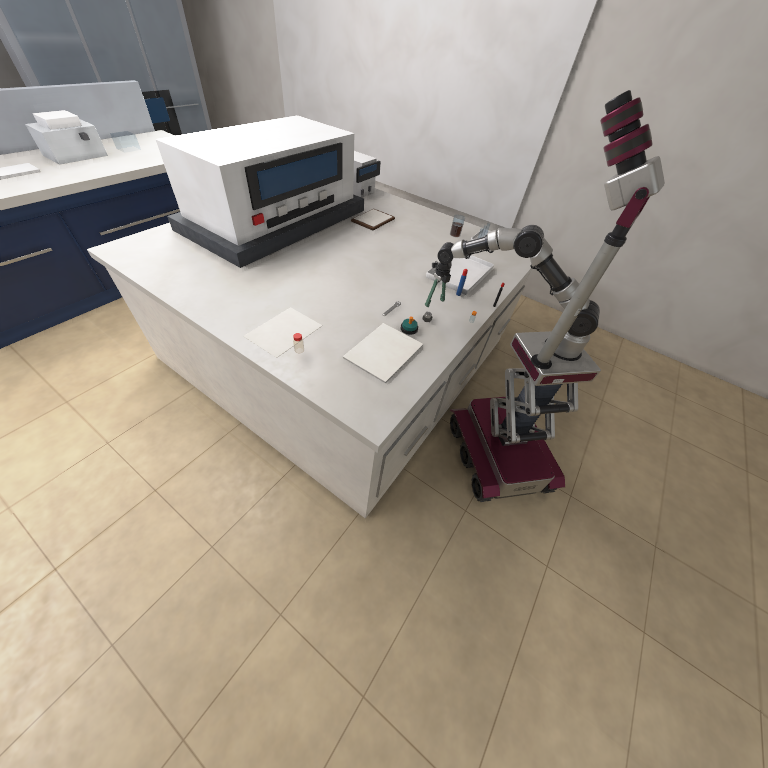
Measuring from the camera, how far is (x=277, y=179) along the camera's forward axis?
6.233 feet

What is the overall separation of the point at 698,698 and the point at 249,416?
8.643 feet

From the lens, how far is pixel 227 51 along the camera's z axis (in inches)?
157.09

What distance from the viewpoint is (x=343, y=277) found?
1.976 m

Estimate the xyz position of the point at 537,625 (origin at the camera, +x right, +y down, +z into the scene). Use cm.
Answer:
(75.9, 119.3, 167.1)

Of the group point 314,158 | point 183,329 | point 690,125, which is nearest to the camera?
point 183,329

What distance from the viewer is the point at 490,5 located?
8.090 feet

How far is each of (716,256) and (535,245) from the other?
7.769ft

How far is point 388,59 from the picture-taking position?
304.2 cm

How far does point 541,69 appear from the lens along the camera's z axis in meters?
2.506

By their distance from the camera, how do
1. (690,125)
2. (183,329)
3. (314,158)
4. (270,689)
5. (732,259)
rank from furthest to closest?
(732,259), (690,125), (314,158), (183,329), (270,689)

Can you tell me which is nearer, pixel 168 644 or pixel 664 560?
pixel 168 644

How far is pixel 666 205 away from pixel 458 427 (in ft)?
7.732

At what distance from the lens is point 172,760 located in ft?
4.196

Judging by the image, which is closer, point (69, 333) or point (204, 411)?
point (204, 411)

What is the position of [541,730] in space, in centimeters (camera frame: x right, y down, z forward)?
(66.4, 146.1, 142.6)

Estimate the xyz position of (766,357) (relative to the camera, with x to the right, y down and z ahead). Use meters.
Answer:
(3.114, -0.216, 2.753)

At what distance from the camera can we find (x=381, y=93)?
3242 mm

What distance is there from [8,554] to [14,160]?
9.125ft

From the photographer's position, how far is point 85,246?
102.61 inches

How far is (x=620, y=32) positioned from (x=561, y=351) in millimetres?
2397

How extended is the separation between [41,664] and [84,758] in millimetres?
418

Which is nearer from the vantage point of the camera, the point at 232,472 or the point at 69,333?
the point at 232,472
